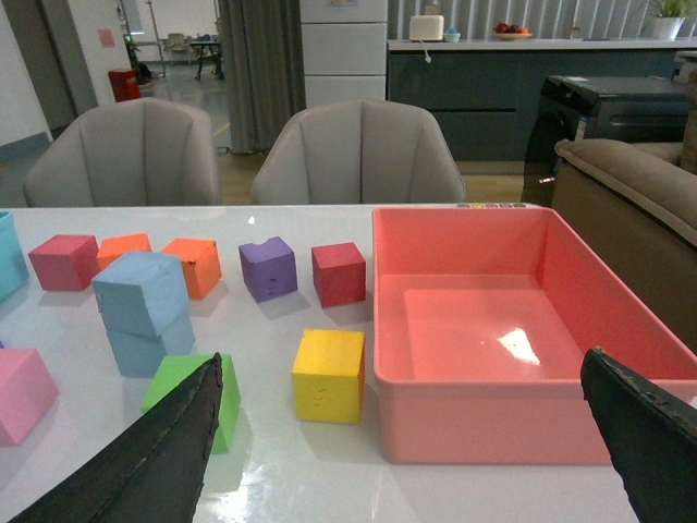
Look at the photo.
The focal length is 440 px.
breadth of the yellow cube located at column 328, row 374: 6 cm
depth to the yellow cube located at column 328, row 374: 38 cm
